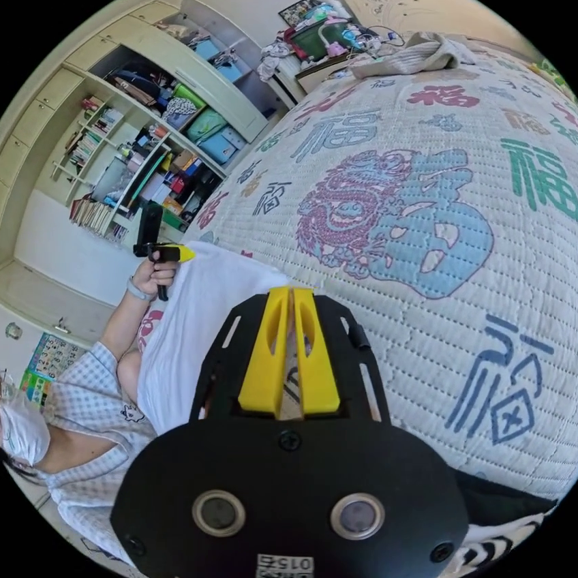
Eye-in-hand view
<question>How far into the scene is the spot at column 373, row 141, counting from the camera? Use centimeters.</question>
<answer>21.0 centimeters</answer>
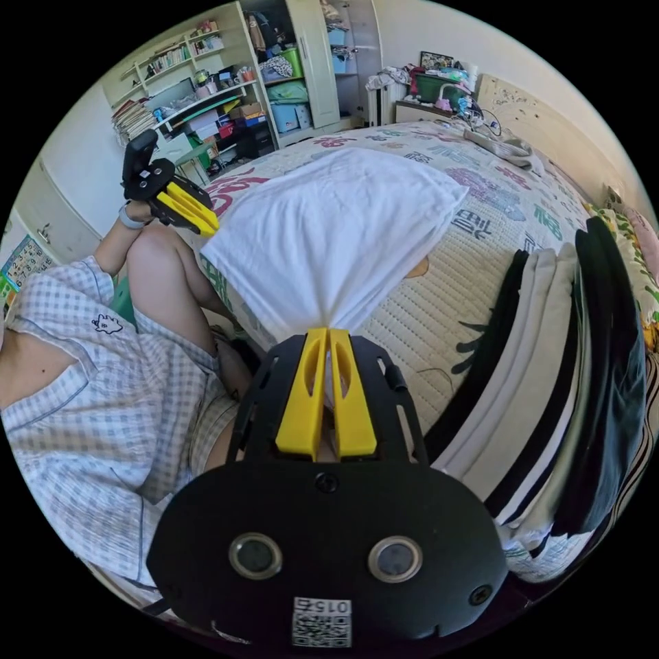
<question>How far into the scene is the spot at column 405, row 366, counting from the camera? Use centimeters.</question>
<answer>17.5 centimeters</answer>
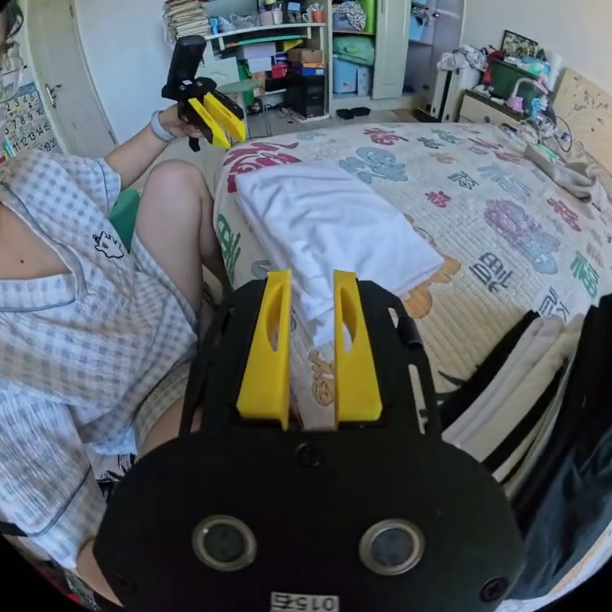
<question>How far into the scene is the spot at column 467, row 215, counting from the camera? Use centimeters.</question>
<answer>35.5 centimeters</answer>
